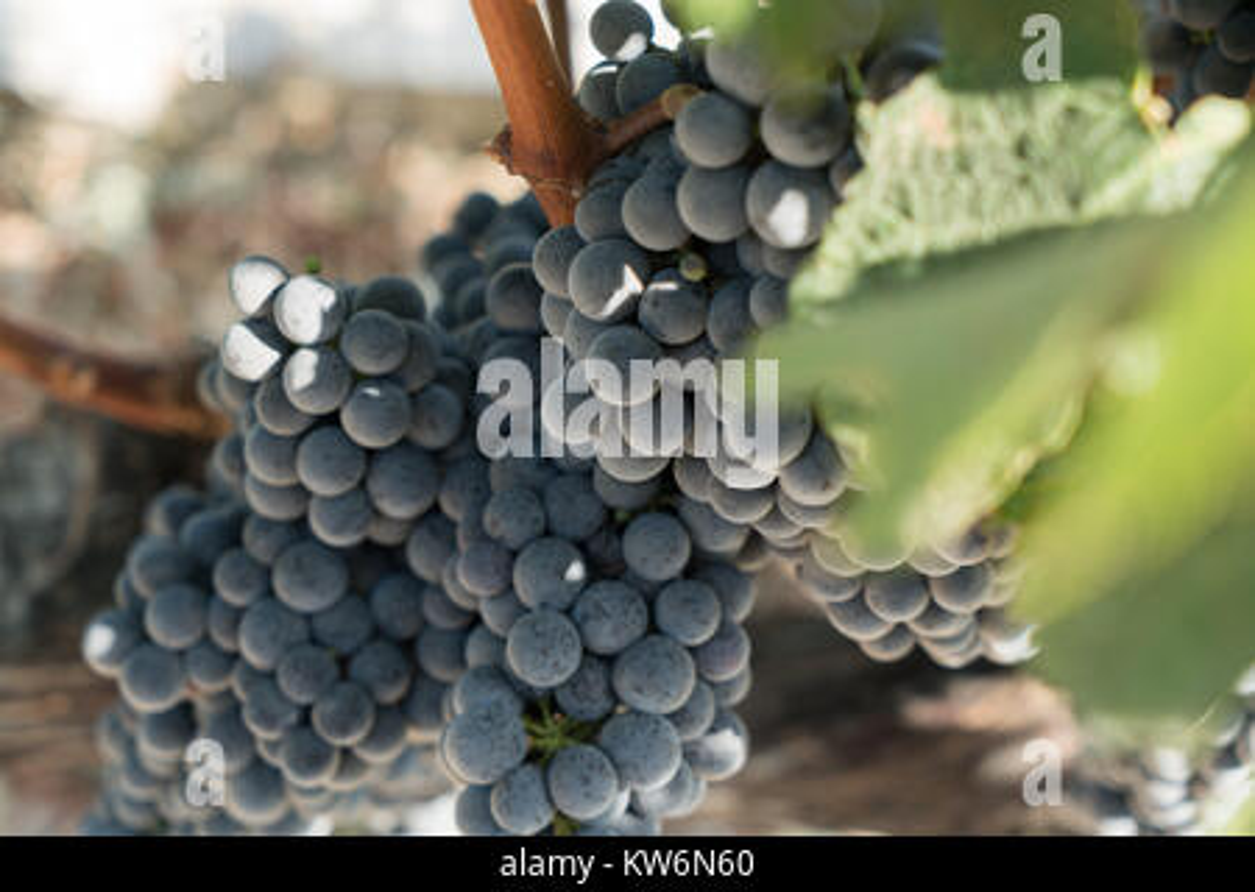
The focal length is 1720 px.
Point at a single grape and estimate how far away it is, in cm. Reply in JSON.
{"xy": [807, 126], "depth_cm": 23.9}
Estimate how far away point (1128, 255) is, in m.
0.154
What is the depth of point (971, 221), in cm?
20.0
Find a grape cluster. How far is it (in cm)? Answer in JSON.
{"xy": [573, 623], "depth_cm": 29.9}
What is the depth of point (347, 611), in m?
0.332
